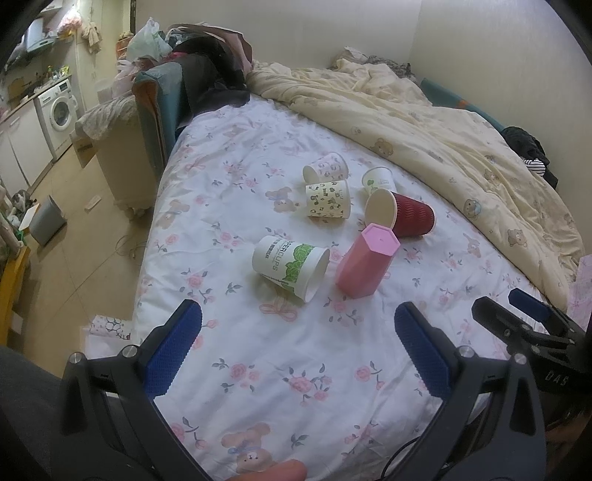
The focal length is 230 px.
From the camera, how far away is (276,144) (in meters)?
0.530

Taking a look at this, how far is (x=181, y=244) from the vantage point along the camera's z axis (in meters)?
0.298

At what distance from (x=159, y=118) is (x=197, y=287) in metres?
0.399

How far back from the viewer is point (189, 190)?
37.3 cm

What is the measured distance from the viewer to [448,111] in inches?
28.86

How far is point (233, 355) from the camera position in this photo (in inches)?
8.71

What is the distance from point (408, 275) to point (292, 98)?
2.290 feet

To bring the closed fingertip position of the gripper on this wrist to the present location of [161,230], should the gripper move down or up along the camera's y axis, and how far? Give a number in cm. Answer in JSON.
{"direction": "up", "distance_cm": 4.5}

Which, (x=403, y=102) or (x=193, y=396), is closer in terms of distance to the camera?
(x=193, y=396)

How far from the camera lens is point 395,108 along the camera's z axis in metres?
0.740

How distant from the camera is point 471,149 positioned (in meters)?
0.583

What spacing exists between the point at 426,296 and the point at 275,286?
0.236 meters

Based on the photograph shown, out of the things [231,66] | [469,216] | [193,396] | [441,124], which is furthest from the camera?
[231,66]

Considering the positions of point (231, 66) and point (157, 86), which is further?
point (231, 66)

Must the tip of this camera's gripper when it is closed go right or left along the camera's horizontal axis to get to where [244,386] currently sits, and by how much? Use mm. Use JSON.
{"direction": "left", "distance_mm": 56}

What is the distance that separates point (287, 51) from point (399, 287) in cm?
157.0

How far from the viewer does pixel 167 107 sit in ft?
1.311

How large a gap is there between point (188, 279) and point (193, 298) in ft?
0.088

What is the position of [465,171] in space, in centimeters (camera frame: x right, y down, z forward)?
(50.5, -19.7, 52.7)

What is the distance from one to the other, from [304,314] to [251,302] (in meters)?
0.068

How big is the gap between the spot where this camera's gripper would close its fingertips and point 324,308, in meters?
0.173

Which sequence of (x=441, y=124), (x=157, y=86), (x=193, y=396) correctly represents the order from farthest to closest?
(x=441, y=124)
(x=157, y=86)
(x=193, y=396)

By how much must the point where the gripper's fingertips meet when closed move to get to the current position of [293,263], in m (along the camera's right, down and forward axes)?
(-0.004, -0.006, 0.126)

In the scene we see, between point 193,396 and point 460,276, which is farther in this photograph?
point 460,276

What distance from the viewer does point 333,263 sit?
341 mm

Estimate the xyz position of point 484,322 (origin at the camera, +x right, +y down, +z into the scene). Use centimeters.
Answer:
(12.9, 5.9, 11.0)

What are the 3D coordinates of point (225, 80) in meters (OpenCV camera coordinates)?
(-0.347, -0.761, 0.878)
